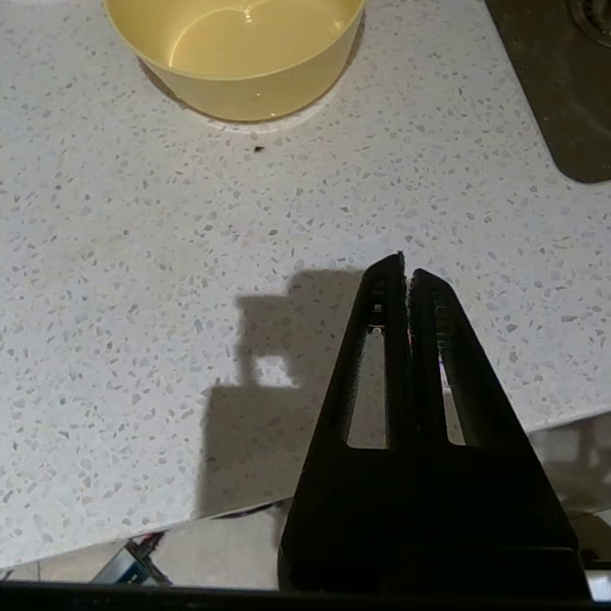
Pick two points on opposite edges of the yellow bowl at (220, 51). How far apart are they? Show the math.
Physical size ≈ 10.2 cm
Endpoints: (135, 51), (351, 51)
Size in pixels = 351 - 135 = 216 px
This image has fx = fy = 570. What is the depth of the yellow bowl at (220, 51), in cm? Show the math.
Distance from the camera = focal length × physical size / size in pixels = 570 × 10.2 / 216 = 26.9 cm
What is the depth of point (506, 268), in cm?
25.4
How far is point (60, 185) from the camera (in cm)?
27.5
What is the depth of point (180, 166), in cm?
27.6
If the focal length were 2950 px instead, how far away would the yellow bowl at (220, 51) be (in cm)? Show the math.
Distance from the camera = focal length × physical size / size in pixels = 2950 × 10.2 / 216 = 139.3 cm
